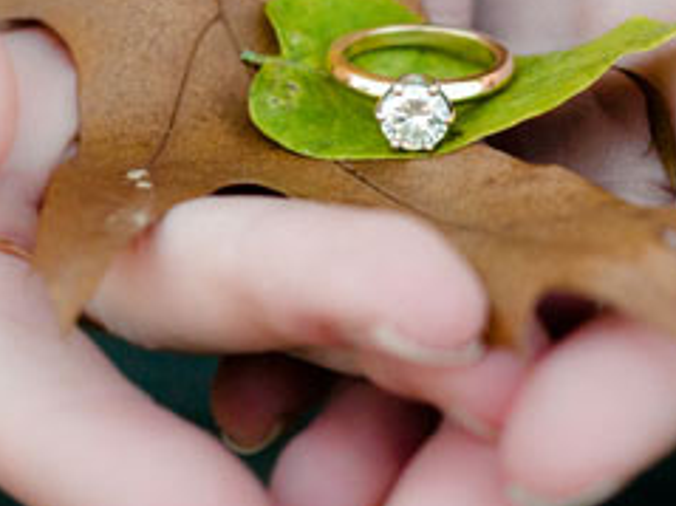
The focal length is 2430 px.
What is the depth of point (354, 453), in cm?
24.4
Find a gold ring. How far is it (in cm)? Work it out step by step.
Pixel: (417, 91)
Opposite edges: (332, 77), (510, 77)
Size in the image = 510 − 332 = 178 px
Physical size ≈ 2.0 cm
Depth = focal length × physical size / size in the image = 2430 × 2.0 / 178 = 27.3 cm
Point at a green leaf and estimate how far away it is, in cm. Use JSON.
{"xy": [352, 117], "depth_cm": 27.5}
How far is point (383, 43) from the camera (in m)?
0.29
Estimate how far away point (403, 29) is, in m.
0.29
